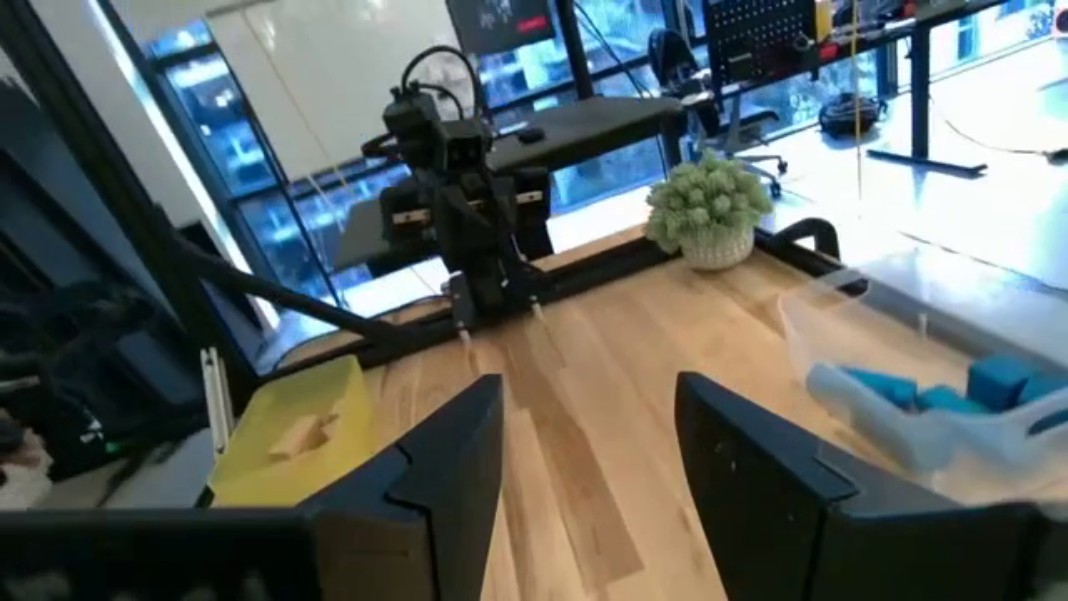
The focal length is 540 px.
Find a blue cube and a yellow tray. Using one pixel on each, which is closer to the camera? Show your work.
Blue cube: pixel (998, 374), depth ≈ 38.3 cm
Yellow tray: pixel (254, 481), depth ≈ 49.1 cm
Depths: 38.3 < 49.1
Answer: blue cube
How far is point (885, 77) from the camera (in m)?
3.539
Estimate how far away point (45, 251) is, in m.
2.312
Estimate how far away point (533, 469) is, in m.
0.485
